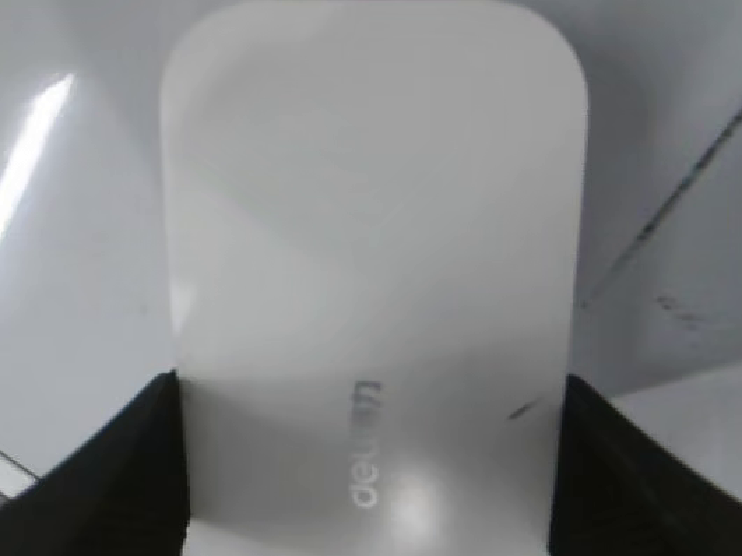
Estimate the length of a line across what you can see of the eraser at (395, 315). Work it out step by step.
Real size: about 5.9 cm
Edges: (172, 315), (570, 315)
Apparent size = 570 - 172 = 398 px
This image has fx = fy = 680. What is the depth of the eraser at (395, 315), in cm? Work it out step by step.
Depth = focal length * real size / apparent size = 680 * 5.9 / 398 = 10.1 cm
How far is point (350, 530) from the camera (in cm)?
11.0
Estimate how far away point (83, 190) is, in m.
0.163
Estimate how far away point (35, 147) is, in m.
0.162
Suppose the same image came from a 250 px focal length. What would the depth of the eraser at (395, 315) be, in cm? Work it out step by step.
Depth = focal length * real size / apparent size = 250 * 5.9 / 398 = 3.7 cm
